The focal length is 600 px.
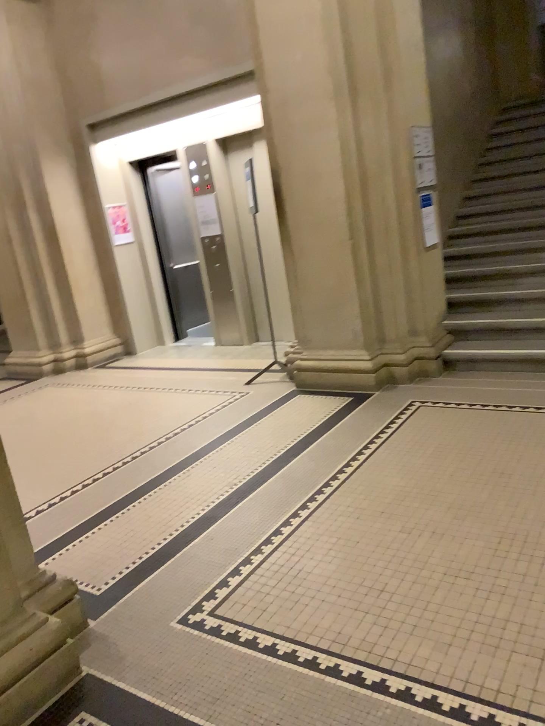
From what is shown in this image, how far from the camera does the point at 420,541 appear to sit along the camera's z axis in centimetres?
248

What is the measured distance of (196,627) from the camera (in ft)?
7.14

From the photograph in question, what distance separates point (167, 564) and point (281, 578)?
534 mm

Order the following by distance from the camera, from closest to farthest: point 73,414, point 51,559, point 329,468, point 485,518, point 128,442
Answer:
point 485,518 → point 51,559 → point 329,468 → point 128,442 → point 73,414

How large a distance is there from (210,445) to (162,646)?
1.87 m

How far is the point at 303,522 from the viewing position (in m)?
2.79

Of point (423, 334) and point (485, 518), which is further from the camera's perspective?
point (423, 334)

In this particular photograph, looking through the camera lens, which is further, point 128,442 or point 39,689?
point 128,442

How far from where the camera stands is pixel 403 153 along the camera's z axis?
14.3 ft

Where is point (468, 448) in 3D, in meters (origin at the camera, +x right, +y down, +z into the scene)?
(1.07, 0.51, 3.27)

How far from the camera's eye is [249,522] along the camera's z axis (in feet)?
9.40

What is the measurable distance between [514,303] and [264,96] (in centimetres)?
257

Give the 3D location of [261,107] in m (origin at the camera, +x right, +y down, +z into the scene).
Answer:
(-0.08, -1.92, 4.67)

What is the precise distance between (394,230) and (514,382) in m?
1.39

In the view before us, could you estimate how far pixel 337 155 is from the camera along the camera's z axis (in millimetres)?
4227

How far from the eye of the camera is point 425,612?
81.3 inches

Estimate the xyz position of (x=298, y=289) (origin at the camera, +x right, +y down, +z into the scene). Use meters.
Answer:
(0.21, -0.52, 4.74)

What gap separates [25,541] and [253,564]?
918 mm

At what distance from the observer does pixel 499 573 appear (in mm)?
2209

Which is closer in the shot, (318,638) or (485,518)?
(318,638)

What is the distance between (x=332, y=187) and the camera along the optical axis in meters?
4.29

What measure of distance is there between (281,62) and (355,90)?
1.84ft

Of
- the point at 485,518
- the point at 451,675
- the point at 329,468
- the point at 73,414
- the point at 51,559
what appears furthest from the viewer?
the point at 73,414
